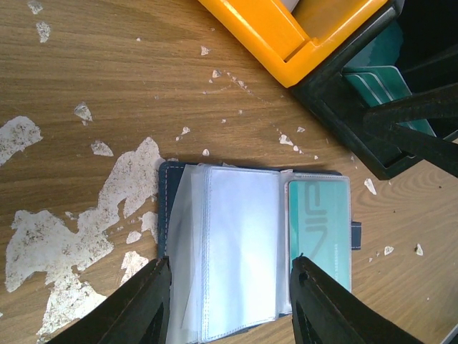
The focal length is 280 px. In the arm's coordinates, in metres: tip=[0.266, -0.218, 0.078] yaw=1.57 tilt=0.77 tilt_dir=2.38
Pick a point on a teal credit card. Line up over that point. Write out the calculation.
Teal credit card: pixel (318, 203)
Where the gripper would land: (165, 250)
Offset right in the picture: about 0.113 m
Offset up in the picture: about 0.021 m
Picture right, in the arm's axes = (cos(yaw), sin(yaw)) = (cos(1.57), sin(1.57)) = (0.001, 1.000)
Picture up, in the arm's axes = (-sin(yaw), cos(yaw)) = (-1.000, 0.001)
Move = offset right * picture right + offset up * picture up = 0.113 * (0.001, 1.000) + 0.021 * (-1.000, 0.001) = (-0.021, 0.113) m
New position = tip + move = (0.266, -0.218) + (-0.021, 0.113) = (0.245, -0.105) m
Length of the move = sqrt((-0.021)^2 + 0.113^2) = 0.115 m
Lined up before moving (within 0.02 m)? 0.115 >= 0.02, so no
